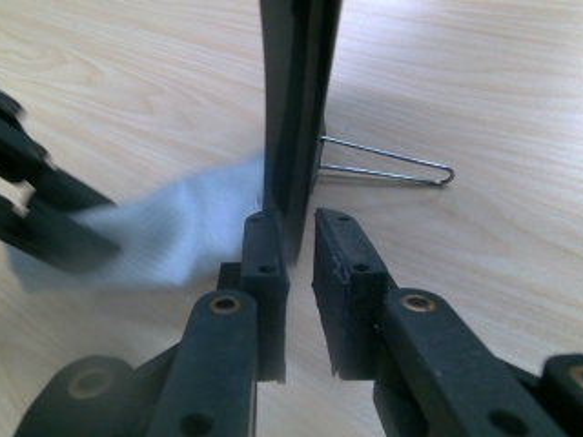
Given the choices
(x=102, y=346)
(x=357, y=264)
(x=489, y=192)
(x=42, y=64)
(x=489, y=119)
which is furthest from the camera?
(x=42, y=64)

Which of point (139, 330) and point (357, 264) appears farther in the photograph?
point (139, 330)

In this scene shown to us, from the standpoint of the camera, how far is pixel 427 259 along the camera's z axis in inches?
7.52

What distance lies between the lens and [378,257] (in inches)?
3.19

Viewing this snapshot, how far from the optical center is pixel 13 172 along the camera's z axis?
6.19 inches

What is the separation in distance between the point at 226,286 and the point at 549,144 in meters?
0.212

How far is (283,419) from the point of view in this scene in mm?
158

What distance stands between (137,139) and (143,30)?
0.148 meters

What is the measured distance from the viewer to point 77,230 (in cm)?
15.3

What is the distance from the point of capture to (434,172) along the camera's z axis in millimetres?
220

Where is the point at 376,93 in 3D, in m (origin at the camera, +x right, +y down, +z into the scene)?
(0.054, -0.081, 0.261)

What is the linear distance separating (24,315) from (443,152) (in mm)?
243

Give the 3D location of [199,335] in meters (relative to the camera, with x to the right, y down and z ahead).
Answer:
(-0.015, 0.019, 0.062)

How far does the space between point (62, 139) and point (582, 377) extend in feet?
1.026

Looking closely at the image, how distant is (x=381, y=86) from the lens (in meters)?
0.265

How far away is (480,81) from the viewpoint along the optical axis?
0.256m

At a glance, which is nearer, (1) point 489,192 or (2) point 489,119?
(1) point 489,192
